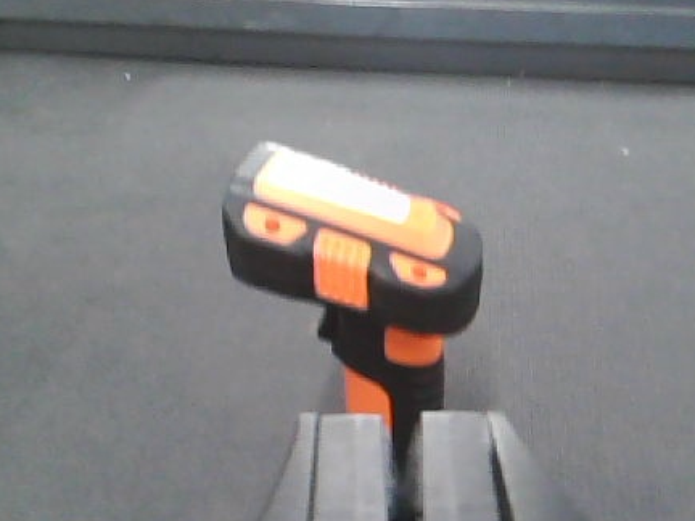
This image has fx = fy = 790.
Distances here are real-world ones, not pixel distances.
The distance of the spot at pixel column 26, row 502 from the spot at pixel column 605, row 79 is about 71.8 centimeters.
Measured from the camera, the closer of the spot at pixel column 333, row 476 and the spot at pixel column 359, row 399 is the spot at pixel column 333, row 476.
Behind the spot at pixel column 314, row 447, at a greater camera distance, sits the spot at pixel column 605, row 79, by 77.1 centimeters.
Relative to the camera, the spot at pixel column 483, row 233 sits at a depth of 62.2 centimeters.
